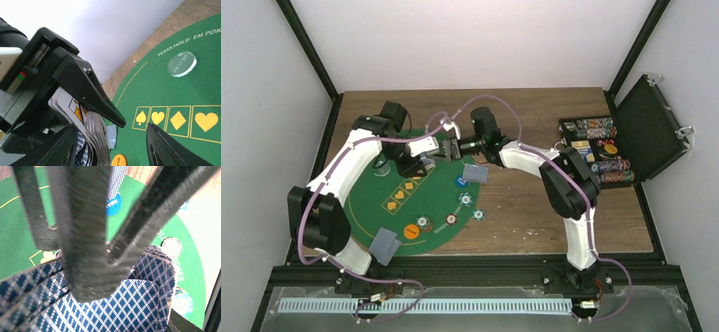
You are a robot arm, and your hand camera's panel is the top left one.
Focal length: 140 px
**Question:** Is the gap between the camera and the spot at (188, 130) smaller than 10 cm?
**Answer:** no

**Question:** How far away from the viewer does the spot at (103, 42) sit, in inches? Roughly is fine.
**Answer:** about 22 in

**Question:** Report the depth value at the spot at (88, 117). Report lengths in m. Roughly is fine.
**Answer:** about 0.10 m

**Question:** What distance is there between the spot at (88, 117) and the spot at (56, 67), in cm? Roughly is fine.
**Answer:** about 4 cm

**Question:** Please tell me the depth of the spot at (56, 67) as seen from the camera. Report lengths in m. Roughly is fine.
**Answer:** about 0.10 m

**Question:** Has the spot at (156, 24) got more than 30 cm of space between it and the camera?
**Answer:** yes

